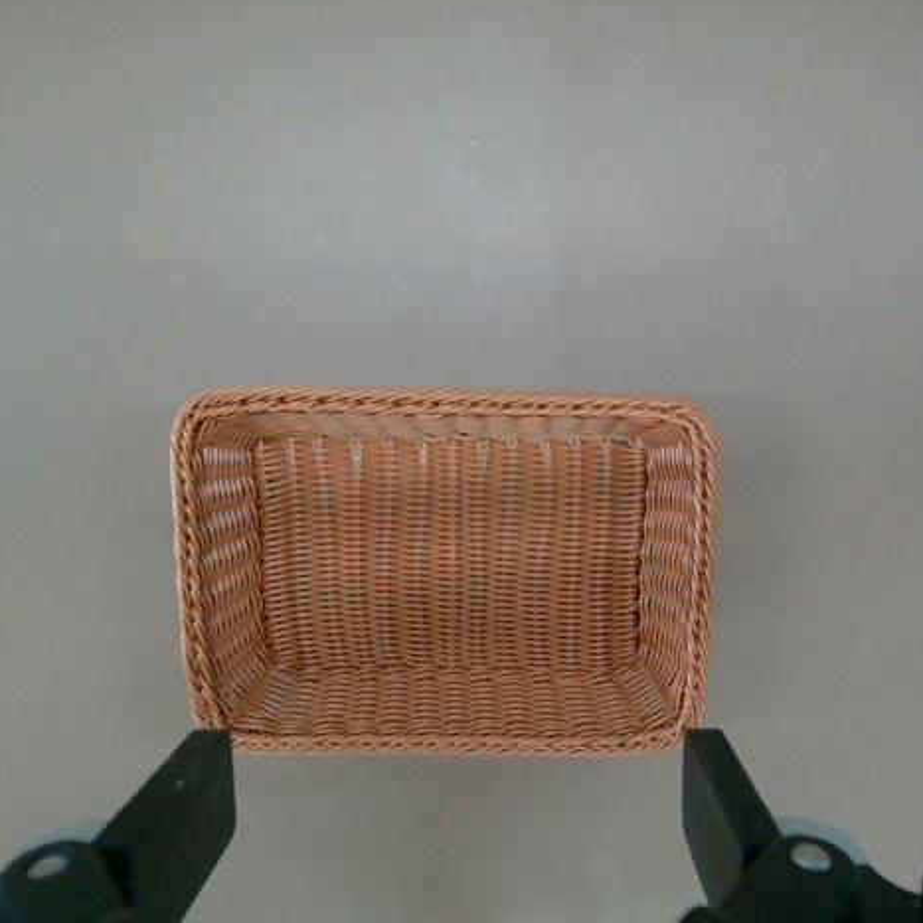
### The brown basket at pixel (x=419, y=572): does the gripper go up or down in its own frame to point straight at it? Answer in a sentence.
The gripper should go down.

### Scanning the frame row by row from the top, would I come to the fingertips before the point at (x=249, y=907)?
Yes.

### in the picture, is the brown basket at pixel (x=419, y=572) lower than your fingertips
No.

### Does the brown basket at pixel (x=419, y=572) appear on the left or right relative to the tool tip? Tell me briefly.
Going by the photo, left.

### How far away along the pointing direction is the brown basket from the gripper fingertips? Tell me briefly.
Close to 384 millimeters.

